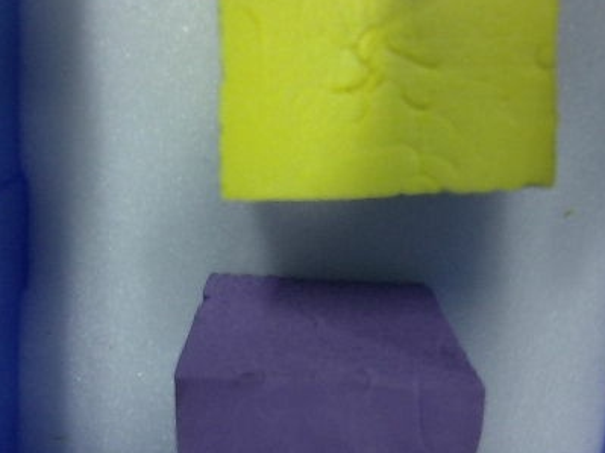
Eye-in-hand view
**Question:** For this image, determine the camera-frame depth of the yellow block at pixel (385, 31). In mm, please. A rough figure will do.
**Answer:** 120 millimetres from the camera.

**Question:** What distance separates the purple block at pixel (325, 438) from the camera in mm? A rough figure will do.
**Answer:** The camera is 142 millimetres from the purple block at pixel (325, 438).

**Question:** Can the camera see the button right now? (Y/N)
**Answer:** N.

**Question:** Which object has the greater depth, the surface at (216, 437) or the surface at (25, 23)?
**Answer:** Probably the surface at (25, 23).

